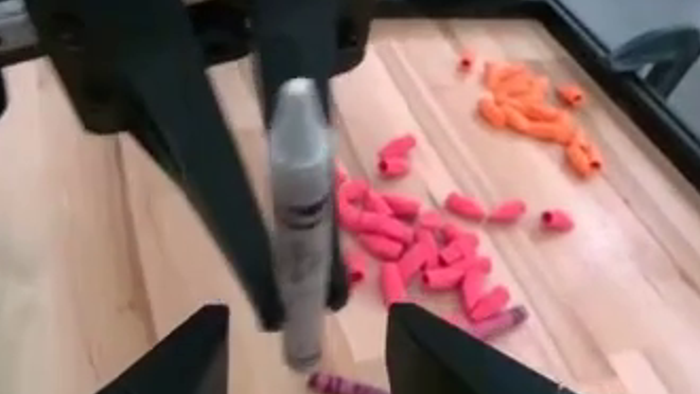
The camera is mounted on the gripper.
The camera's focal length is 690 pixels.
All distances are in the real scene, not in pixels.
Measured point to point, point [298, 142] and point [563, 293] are 34.4 cm apart.
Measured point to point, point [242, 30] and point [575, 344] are 28.7 cm apart.
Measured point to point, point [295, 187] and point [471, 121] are 42.7 cm apart.
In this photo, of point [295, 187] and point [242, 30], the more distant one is point [242, 30].
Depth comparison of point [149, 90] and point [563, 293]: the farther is point [563, 293].
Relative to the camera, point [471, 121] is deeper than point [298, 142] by 41.6 cm.
